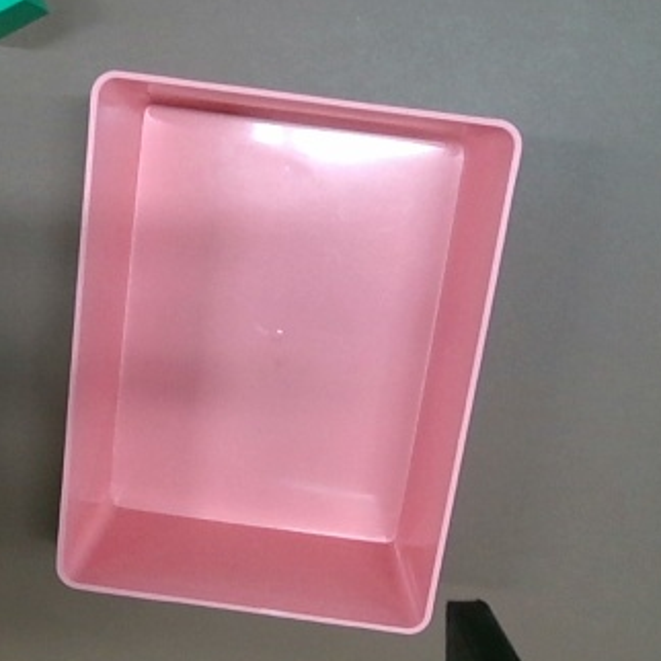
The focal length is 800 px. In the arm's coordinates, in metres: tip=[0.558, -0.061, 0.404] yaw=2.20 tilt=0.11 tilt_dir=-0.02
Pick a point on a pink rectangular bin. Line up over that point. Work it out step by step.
Pink rectangular bin: pixel (290, 255)
Where the gripper would land: (284, 291)
Error right in the image ≈ 0.005 m
Error up in the image ≈ 0.025 m
Image right, in the arm's axes = (cos(yaw), sin(yaw)) = (cos(2.20), sin(2.20)) = (-0.589, 0.808)
Image up, in the arm's axes = (-sin(yaw), cos(yaw)) = (-0.808, -0.589)
Move = error right · image right + error up · image up = 0.005 · (-0.589, 0.808) + 0.025 · (-0.808, -0.589) = (-0.023, -0.011) m
Target = tip + move = (0.558, -0.061) + (-0.023, -0.011) = (0.535, -0.072) m
Length of the move = √((-0.023)² + (-0.011)²) = 0.025 m
Lined up before the move (within 0.02 m)? 0.025 ≥ 0.02, so no
